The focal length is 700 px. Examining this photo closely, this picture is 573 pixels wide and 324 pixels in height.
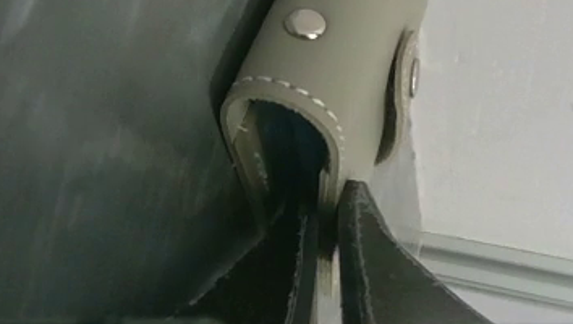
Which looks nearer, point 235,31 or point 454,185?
point 235,31

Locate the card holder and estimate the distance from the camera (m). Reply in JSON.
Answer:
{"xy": [353, 15], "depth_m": 0.127}

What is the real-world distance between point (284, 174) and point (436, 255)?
36.6 centimetres

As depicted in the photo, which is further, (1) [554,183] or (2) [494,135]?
(1) [554,183]

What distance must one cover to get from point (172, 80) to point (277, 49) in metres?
0.024

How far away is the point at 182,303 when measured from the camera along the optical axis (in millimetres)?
118

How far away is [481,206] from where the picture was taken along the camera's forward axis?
41.5 cm

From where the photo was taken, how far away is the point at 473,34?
10.22 inches

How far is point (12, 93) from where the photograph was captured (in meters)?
0.070

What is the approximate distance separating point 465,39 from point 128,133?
0.654 feet

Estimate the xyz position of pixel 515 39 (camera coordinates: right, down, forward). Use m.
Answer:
(0.086, -0.046, 0.255)

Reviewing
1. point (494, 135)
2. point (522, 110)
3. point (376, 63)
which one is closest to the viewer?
point (376, 63)

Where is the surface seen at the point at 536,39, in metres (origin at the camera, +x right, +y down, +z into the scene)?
(0.093, -0.045, 0.252)

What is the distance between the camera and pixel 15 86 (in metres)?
0.070

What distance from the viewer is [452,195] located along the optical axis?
0.410 m

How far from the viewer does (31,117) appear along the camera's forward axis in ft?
0.240

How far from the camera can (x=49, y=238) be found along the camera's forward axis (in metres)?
0.080

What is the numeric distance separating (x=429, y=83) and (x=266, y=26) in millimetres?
191
